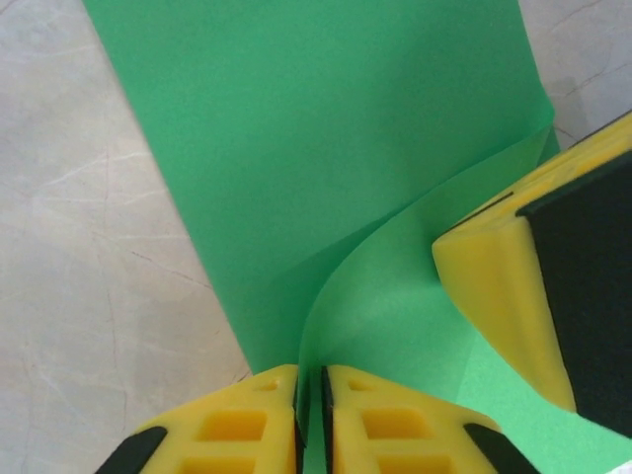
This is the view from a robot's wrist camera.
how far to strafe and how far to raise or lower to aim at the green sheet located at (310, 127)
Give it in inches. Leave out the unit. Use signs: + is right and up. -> (0.0, 2.2)
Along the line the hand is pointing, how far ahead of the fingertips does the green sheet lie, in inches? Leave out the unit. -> 0.9
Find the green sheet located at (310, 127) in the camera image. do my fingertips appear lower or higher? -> lower
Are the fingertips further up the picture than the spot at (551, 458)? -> yes
